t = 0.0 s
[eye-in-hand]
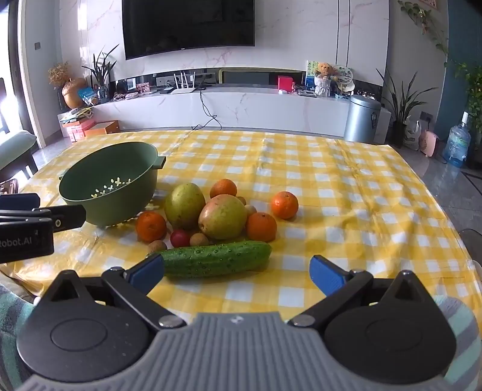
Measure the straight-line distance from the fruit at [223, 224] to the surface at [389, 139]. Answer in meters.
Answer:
~2.05 m
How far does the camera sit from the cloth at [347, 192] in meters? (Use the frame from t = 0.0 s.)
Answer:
Around 0.41 m.
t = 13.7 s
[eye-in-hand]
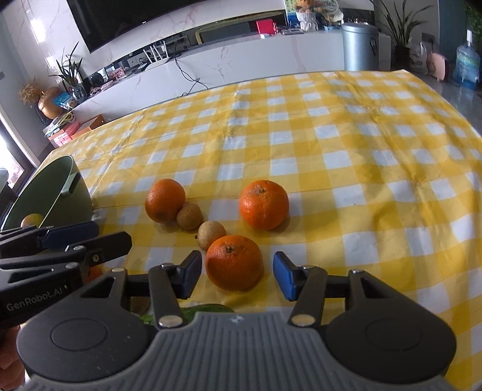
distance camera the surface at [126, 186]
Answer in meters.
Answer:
Close to 0.31 m.
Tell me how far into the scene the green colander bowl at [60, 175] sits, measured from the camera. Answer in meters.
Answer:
Somewhere near 0.29 m.
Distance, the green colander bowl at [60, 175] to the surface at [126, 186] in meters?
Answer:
I get 0.13 m.
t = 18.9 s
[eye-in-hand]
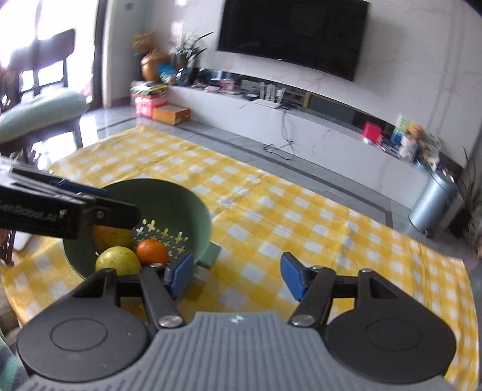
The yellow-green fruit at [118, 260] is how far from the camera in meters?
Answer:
0.23 m.
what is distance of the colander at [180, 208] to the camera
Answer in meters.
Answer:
Estimated at 0.34 m.
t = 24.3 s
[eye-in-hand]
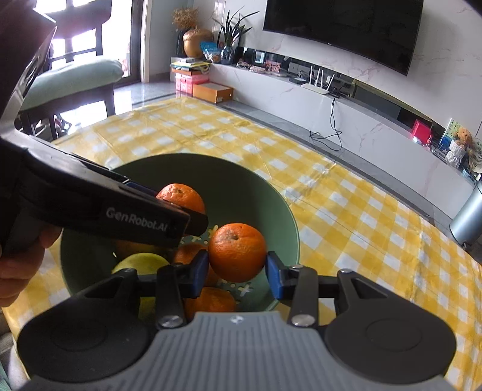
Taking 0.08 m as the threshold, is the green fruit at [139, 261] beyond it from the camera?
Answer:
Yes
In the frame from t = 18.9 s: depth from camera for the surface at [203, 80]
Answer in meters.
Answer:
2.05 m or so.
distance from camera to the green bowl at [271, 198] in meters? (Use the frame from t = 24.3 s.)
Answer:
Looks like 0.22 m.
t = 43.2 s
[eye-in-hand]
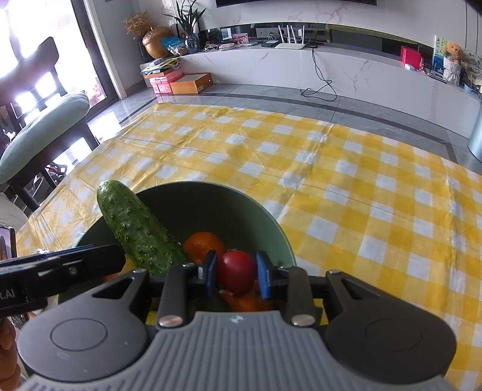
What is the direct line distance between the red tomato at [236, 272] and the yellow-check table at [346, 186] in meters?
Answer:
Looks like 0.21 m.
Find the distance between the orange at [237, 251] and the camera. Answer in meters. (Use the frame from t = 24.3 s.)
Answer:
Somewhere near 0.13 m.
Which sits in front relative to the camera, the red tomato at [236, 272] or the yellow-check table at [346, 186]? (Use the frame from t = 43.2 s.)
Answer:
It's the red tomato.
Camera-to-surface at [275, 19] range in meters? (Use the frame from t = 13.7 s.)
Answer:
It's 1.30 m away.
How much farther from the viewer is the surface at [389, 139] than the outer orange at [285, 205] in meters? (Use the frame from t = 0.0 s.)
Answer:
Estimated 1.32 m.
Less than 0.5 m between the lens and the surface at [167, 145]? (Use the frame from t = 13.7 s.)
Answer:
Yes
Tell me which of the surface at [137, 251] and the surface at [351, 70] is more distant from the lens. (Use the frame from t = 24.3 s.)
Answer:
The surface at [351, 70].
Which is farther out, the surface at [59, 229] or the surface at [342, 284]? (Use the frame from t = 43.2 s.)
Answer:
The surface at [59, 229], it's more distant.
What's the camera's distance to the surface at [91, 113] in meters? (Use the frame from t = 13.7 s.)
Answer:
About 1.68 m from the camera.
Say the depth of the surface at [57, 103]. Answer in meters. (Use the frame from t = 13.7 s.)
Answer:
Around 1.58 m.
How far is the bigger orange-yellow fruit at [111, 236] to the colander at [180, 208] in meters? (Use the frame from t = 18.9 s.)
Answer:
My estimate is 0.11 m.
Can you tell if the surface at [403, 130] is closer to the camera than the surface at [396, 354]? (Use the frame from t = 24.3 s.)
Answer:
No
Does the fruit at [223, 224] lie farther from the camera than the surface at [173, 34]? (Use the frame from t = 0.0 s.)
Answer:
No
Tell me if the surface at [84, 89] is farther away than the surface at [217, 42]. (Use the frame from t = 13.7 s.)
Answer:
Yes
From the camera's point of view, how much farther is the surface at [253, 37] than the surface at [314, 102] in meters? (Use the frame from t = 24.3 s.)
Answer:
Around 0.24 m deeper.
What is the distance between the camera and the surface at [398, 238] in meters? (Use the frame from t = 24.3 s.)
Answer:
It's 0.30 m away.
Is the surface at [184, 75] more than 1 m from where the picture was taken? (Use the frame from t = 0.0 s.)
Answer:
Yes
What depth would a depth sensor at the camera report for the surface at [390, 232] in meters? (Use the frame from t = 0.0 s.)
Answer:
0.32 m or so.
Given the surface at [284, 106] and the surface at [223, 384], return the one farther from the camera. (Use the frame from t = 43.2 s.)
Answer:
That would be the surface at [284, 106].
